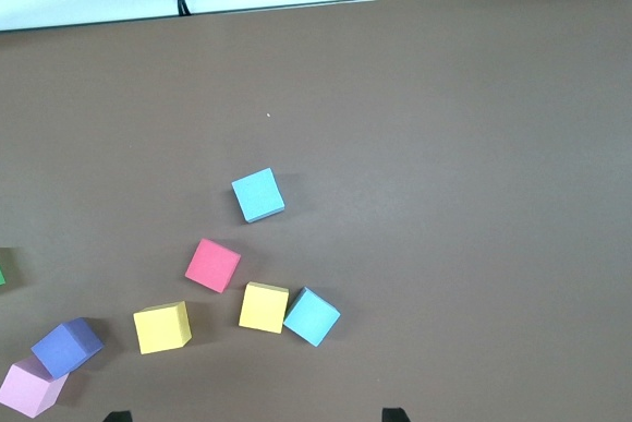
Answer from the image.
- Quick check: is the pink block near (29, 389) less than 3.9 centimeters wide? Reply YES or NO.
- NO
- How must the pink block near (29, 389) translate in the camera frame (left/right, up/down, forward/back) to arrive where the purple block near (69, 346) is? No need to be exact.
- right: 6 centimeters / up: 6 centimeters / forward: 0 centimeters
